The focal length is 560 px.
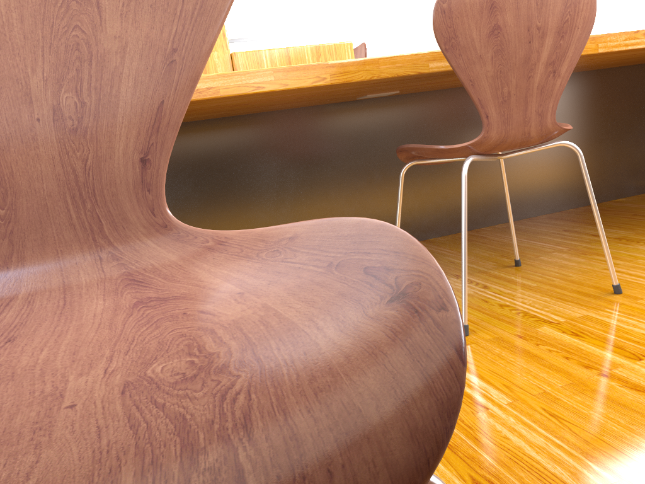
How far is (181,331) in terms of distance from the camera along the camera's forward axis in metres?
0.28

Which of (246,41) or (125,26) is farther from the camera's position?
(246,41)

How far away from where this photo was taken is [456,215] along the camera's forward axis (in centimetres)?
220

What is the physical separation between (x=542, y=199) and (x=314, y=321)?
7.50 ft

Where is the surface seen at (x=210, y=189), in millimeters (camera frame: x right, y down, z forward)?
(-380, -178, 1888)

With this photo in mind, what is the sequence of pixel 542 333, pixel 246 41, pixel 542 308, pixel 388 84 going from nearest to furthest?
pixel 542 333 → pixel 542 308 → pixel 388 84 → pixel 246 41

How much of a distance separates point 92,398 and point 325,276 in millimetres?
123

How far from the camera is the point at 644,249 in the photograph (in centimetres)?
162

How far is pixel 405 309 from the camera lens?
0.20 m

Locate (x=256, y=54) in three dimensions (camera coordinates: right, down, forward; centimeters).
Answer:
(-25, -70, 210)

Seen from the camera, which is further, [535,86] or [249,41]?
[249,41]

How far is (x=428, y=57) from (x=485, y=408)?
2.62 feet

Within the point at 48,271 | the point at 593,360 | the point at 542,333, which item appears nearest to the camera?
the point at 48,271

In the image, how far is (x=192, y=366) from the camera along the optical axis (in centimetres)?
22

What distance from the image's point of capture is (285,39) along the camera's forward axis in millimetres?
6597

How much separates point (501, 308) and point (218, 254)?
3.44 ft

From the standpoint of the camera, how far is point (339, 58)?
2.20 meters

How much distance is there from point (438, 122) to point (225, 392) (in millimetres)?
2046

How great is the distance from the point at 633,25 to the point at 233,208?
11.7 ft

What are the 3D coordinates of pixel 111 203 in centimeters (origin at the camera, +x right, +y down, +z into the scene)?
(-15, -3, 39)

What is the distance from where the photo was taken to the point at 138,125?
398mm

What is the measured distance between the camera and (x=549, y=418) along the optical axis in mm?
824

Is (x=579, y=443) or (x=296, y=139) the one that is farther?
(x=296, y=139)
